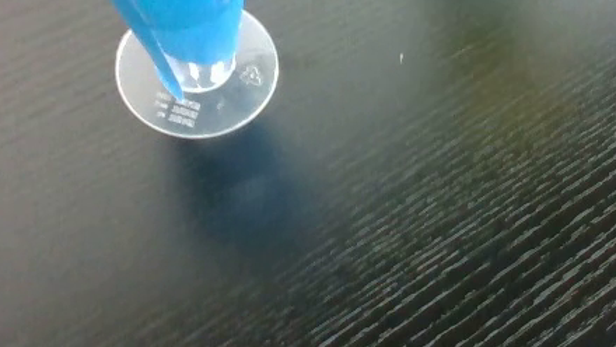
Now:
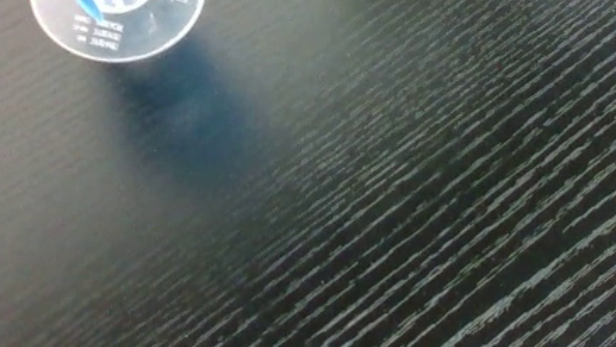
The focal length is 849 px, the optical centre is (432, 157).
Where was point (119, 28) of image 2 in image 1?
[197, 107]
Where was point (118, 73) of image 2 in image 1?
[192, 149]
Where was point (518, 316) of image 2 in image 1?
out of view
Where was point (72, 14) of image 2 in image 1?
[154, 92]
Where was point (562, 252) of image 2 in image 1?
out of view
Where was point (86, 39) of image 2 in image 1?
[165, 116]
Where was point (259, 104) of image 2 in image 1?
[321, 185]
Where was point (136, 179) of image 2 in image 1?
[201, 251]
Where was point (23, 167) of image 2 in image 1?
[96, 233]
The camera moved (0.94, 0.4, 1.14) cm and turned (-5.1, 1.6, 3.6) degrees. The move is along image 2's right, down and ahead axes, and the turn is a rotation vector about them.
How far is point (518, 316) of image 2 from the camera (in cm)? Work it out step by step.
In image 1: out of view, so can't triangulate
Estimated depth ≈ 25.1 cm
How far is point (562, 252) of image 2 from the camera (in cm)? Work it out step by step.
In image 1: out of view, so can't triangulate
Estimated depth ≈ 26.0 cm
